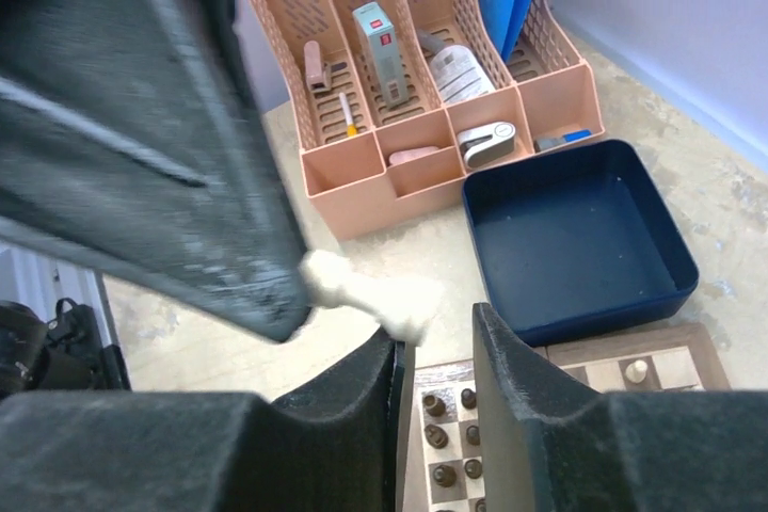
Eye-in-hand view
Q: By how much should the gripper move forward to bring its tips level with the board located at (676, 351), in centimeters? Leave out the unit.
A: 11.1
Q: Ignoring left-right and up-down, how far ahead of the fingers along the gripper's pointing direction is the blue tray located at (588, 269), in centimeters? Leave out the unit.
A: 21.3
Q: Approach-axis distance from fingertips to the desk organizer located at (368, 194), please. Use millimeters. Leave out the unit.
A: 276
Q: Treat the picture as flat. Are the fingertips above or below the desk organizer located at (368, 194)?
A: Below
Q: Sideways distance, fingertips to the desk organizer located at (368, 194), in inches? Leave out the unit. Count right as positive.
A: -3.2
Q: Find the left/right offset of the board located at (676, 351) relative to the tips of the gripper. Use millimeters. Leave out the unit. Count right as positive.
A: 203
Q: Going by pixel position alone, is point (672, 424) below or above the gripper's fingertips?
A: Below
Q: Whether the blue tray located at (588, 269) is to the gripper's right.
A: Yes
